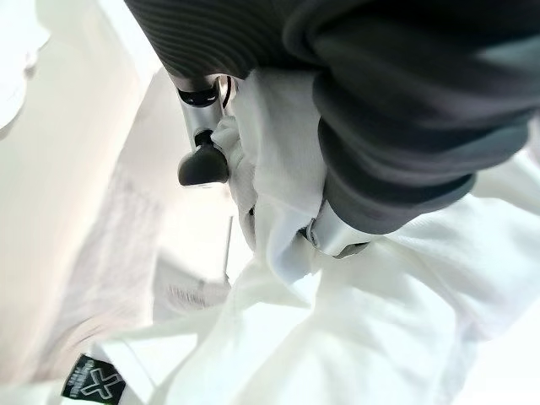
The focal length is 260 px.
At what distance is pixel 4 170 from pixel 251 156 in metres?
0.389

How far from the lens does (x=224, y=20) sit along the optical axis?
2.44 inches

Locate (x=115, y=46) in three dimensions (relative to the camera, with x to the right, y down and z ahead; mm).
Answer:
(-317, -338, 518)

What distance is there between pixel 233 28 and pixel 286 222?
2.36 inches

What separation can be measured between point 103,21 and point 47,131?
26.7 cm

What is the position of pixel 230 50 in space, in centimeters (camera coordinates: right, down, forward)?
(-1.2, -4.6, 7.3)

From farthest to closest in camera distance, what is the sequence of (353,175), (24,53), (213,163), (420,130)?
(24,53), (213,163), (353,175), (420,130)

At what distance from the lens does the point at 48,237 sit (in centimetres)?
38.4

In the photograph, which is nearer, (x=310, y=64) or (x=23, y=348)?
(x=310, y=64)

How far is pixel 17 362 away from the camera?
425mm

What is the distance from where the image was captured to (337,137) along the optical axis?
7.0 cm

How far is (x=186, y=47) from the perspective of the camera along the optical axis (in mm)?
79

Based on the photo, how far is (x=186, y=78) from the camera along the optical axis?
0.099 m

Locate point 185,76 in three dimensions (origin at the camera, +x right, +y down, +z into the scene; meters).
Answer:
(-0.033, -0.052, 0.096)

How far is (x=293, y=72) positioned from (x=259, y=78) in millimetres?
10

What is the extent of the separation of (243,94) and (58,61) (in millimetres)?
475

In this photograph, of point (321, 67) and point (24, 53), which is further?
point (24, 53)

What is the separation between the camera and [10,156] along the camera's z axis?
321 millimetres

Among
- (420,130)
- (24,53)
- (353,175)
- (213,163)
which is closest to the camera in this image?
(420,130)

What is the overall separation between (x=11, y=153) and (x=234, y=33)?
410 millimetres

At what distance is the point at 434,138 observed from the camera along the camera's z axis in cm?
5.3

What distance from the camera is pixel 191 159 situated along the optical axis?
13.3 centimetres

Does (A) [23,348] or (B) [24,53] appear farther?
(A) [23,348]
